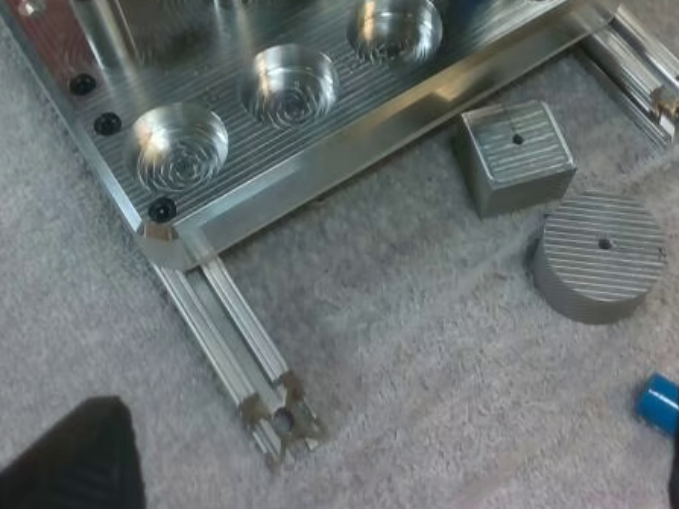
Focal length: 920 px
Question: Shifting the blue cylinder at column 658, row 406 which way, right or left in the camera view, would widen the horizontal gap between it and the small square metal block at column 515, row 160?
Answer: right

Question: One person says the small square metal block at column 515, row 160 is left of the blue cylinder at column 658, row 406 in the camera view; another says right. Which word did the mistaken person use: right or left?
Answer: right

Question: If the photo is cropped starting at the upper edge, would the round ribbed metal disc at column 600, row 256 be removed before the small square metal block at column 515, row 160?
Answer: no

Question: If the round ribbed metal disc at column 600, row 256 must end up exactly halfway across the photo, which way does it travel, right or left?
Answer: left

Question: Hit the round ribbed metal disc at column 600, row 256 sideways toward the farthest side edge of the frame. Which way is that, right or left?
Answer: left

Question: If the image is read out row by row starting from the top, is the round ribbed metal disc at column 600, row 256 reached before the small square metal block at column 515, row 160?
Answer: no

